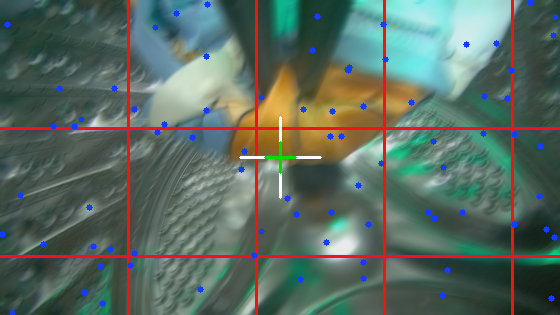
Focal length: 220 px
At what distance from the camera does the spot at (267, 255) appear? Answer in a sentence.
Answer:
The depth is 10.3 inches.
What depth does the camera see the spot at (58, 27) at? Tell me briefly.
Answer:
About 6.5 inches.
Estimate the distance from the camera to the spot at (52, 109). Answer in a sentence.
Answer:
It's 7.1 inches away.
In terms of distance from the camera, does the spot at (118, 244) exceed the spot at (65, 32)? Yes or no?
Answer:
Yes.
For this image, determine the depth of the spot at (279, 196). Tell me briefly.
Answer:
Around 11.5 inches.
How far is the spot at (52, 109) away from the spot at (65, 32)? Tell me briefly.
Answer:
Around 2.7 inches, point to point.
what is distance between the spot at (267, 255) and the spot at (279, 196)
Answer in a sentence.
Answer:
I'd say 3.0 inches.
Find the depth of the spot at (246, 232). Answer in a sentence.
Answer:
It's about 11.0 inches away.
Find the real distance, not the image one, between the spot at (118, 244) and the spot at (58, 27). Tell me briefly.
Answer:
About 9.1 inches apart.
